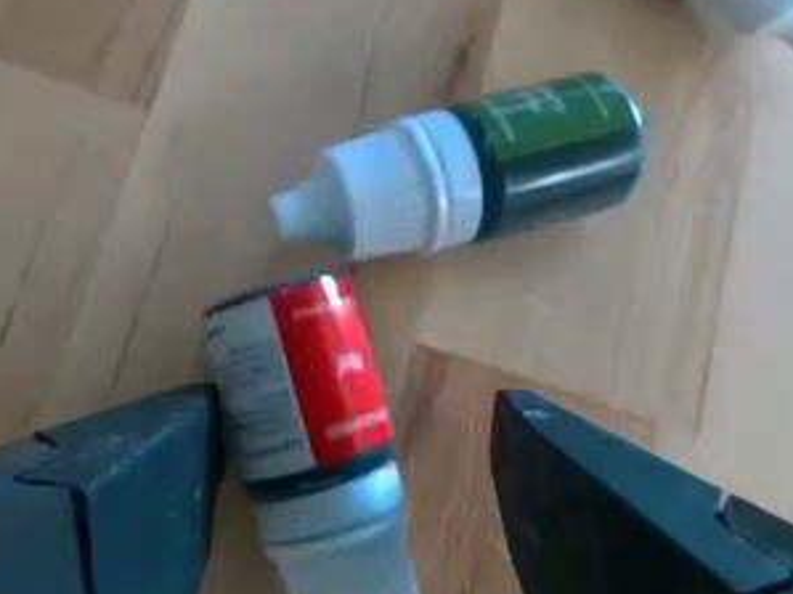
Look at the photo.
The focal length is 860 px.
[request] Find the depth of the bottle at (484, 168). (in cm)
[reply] 9.6 cm.
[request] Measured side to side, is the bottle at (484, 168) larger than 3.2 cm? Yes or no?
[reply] No.
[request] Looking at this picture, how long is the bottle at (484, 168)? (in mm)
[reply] 44 mm.
